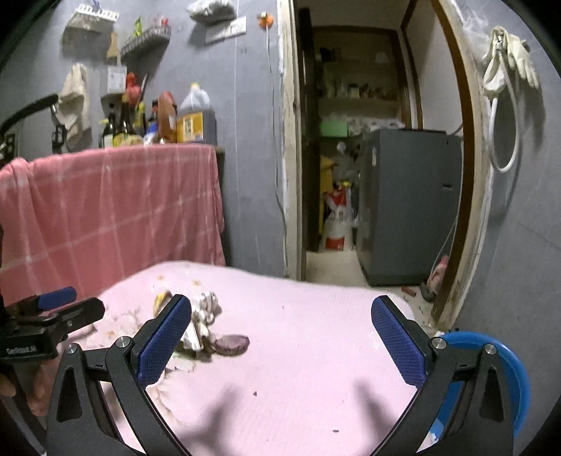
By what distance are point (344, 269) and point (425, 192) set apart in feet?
2.321

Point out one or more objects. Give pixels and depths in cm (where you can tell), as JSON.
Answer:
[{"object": "dark round scrap", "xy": [231, 340], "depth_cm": 18.9}, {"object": "blue basin", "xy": [512, 377]}, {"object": "hose", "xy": [516, 131]}, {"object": "grey appliance", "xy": [407, 203], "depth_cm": 90.9}, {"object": "open doorway", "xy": [368, 140], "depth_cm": 105.0}, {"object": "oil jug", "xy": [195, 119], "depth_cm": 59.1}]

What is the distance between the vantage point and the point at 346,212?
1538 mm

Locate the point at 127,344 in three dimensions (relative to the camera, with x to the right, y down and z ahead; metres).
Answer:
(-0.058, 0.043, 0.060)

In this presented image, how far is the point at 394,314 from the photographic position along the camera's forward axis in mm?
85

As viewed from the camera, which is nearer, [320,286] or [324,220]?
[320,286]

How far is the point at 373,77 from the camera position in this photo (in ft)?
4.638

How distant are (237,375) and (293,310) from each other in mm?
115

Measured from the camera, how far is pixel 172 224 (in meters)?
0.474

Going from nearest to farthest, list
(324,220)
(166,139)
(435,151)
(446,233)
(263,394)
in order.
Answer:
1. (263,394)
2. (166,139)
3. (435,151)
4. (446,233)
5. (324,220)

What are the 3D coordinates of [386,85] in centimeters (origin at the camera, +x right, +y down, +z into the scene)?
(96.3, -132.3, 140.0)

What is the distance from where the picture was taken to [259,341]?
0.212 metres

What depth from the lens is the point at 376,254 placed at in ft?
3.412

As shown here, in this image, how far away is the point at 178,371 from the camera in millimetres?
155

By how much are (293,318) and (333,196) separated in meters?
1.389

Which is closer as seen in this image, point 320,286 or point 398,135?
point 320,286

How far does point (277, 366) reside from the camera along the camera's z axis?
177 millimetres
